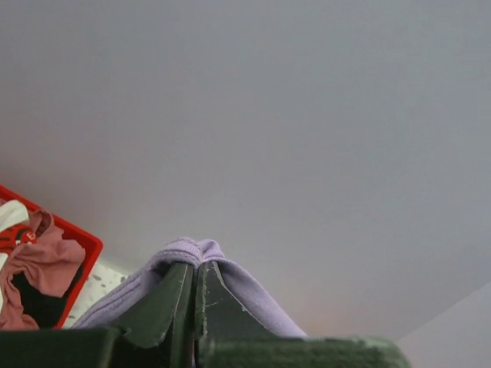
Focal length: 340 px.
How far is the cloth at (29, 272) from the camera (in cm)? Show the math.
Real size ≈ 10.0 cm
Endpoints: (6, 261), (65, 291)
Size in the image = √((65 − 6)² + (291 − 261)²) = 66 px
Distance from the camera = focal length × real size / size in the image = 340 × 10.0 / 66 = 51.5 cm
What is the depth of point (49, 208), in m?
0.715
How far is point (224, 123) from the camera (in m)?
0.615
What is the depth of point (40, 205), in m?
0.710
